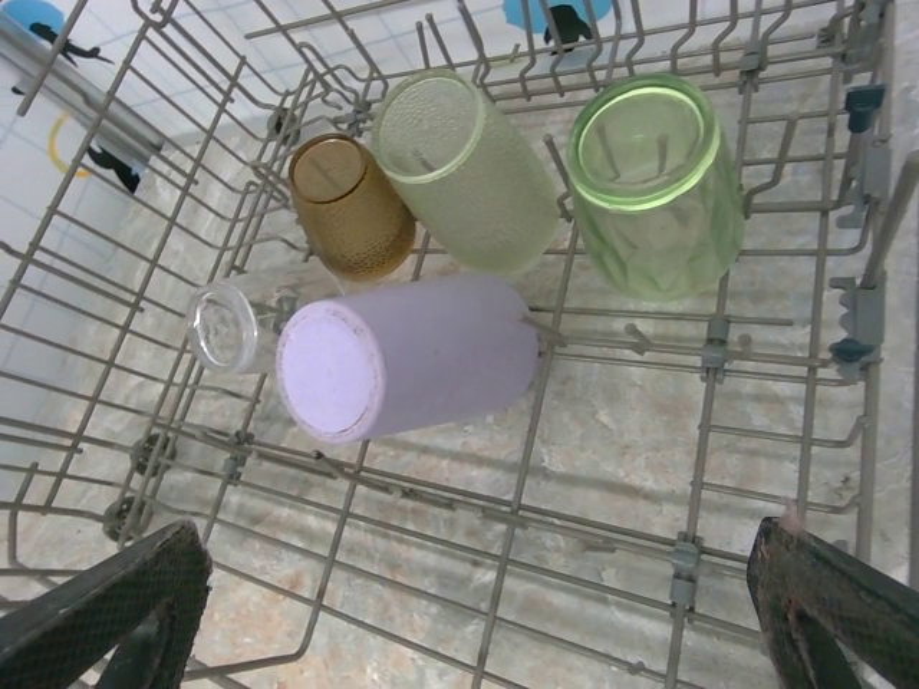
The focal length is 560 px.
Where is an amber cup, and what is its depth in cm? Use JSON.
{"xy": [359, 226], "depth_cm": 34.3}
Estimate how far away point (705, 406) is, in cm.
27.9
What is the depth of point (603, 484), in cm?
32.0
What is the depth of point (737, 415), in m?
0.30
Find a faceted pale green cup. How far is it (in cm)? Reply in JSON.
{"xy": [655, 187], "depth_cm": 22.9}
